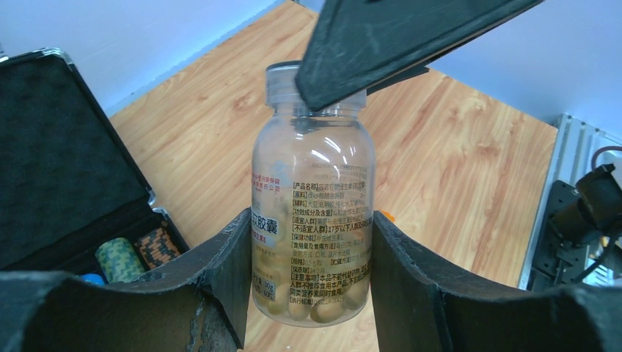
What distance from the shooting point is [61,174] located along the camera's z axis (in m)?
0.36

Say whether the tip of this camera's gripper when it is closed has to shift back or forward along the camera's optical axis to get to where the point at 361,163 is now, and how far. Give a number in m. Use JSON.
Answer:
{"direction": "back", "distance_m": 0.032}

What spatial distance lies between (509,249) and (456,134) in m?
0.24

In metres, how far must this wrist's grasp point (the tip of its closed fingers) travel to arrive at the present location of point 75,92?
0.35

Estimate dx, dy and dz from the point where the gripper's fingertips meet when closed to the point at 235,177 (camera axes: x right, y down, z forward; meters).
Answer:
(-0.131, -0.020, 0.365)

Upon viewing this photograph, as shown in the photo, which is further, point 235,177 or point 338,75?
point 235,177

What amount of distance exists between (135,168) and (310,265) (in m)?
0.38

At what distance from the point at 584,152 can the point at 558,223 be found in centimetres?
23.5

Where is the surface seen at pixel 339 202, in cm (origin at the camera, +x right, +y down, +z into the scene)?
(0.8, 0.8, 11.2)

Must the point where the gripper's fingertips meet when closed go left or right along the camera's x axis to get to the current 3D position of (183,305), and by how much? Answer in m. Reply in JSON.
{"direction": "left", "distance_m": 0.024}

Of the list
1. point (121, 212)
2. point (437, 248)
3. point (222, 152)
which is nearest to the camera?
point (121, 212)

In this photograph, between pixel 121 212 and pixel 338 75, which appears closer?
pixel 338 75

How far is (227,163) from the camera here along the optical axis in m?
0.53

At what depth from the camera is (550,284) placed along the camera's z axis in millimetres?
475

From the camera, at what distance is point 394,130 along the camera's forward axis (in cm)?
61.1

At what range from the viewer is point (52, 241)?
1.266 ft

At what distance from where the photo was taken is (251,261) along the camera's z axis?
12.4 cm

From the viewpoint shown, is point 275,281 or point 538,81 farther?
point 538,81

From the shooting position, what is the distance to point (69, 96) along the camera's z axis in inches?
13.47

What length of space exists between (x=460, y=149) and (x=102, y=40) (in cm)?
64.8

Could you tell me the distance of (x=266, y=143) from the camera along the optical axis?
0.12 metres

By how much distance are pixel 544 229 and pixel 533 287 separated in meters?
0.11

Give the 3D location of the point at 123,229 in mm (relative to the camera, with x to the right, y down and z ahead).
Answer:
(-248, 66, 404)

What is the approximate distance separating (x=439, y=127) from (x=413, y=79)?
14.0cm

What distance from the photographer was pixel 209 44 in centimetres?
68.7

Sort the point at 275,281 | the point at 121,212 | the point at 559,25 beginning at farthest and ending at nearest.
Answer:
the point at 559,25, the point at 121,212, the point at 275,281

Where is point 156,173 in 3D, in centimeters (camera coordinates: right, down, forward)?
(-25.4, -0.9, 50.0)
